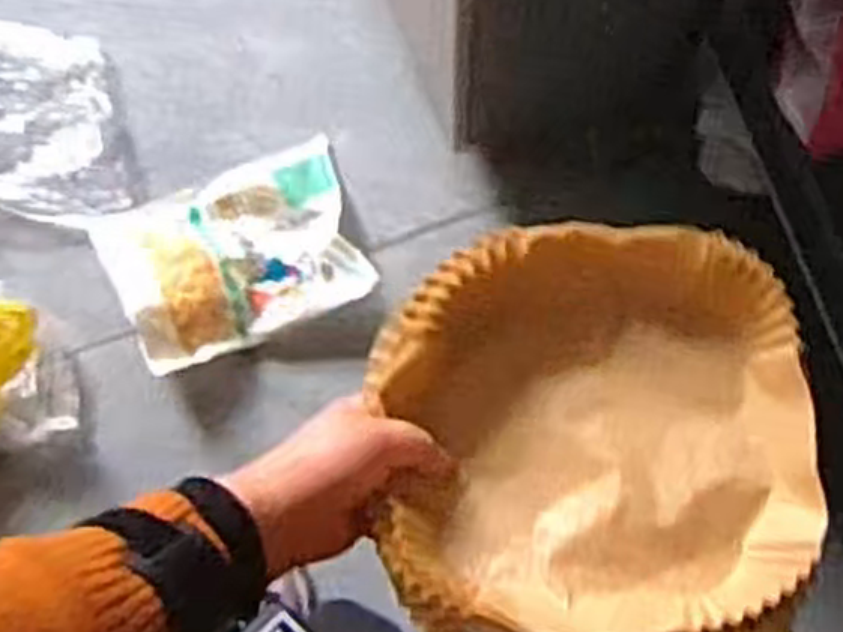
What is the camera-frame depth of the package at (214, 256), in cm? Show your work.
Edge pixels: (112, 289), (346, 201)
True size across the line of sight ≈ 30.0 cm
Size in pixels = √((346 - 112)² + (289 - 201)²) = 250 px
Focal length ≈ 1140 px
Depth = focal length · true size / size in pixels = 1140 · 30.0 / 250 = 136.8 cm
